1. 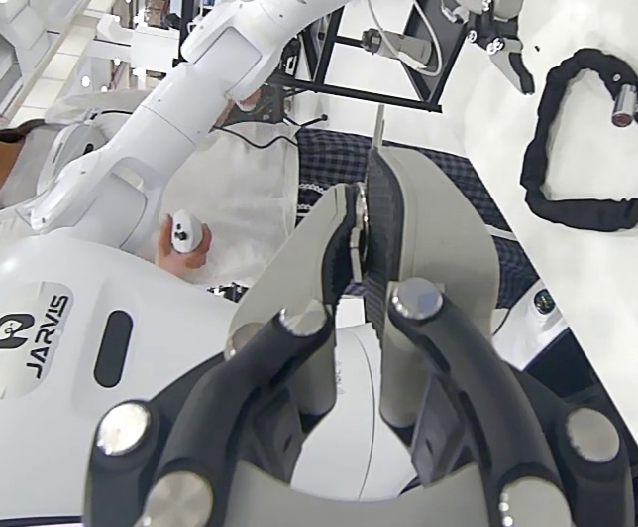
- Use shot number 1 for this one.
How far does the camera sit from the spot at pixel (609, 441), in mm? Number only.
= 69
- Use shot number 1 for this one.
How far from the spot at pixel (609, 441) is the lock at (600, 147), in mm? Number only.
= 504
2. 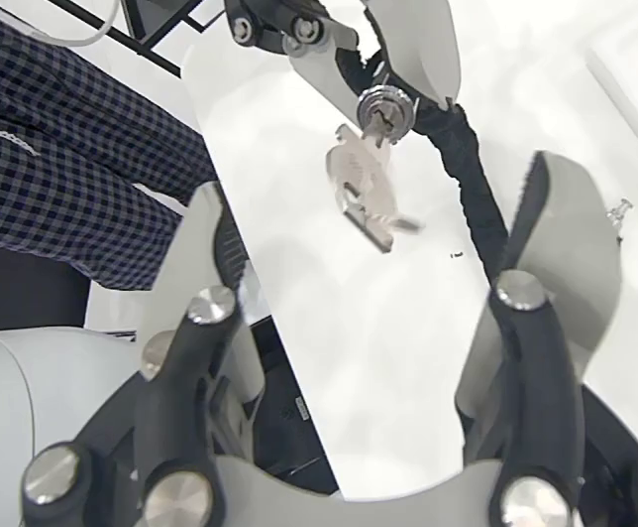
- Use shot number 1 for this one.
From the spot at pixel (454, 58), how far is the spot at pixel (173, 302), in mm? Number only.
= 1007
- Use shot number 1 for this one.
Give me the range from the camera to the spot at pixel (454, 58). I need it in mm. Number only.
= 1158
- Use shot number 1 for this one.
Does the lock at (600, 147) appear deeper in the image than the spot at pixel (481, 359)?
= Yep
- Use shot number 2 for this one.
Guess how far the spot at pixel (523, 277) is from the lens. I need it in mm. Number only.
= 86
